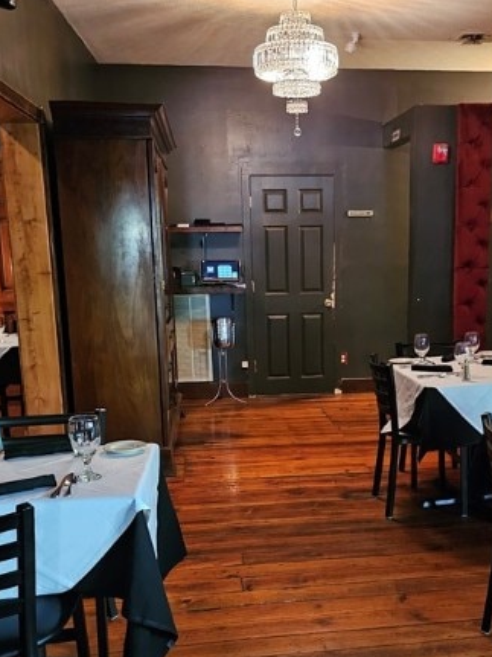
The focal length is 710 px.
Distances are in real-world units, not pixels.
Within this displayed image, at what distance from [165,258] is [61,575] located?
3524 mm

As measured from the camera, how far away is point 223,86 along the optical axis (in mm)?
7412

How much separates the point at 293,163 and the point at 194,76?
1263mm

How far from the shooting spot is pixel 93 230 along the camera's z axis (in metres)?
4.74

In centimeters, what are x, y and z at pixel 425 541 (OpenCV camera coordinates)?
(94, 112, 359)

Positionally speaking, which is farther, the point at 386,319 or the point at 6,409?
the point at 386,319

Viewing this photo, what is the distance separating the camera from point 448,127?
251 inches

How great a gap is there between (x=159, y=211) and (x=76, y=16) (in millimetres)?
1649

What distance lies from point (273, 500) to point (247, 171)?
410 centimetres

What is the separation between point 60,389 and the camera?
15.1 ft

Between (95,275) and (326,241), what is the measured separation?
3343 mm

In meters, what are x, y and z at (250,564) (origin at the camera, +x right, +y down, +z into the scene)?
(0.02, 1.16, 3.41)

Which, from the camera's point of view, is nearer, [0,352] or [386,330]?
[0,352]

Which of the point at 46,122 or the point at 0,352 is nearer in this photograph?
the point at 46,122

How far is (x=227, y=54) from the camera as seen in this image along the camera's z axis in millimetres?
6729

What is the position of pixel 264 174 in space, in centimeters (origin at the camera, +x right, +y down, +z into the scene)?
(20, -153, 745)

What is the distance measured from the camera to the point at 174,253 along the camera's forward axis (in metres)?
7.40

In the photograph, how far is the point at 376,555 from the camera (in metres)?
3.45

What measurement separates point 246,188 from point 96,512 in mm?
5754

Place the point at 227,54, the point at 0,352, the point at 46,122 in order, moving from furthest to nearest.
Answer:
1. the point at 227,54
2. the point at 0,352
3. the point at 46,122

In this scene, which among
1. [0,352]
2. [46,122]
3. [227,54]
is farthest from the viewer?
[227,54]

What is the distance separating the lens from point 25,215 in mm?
4583

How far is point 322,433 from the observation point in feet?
19.4
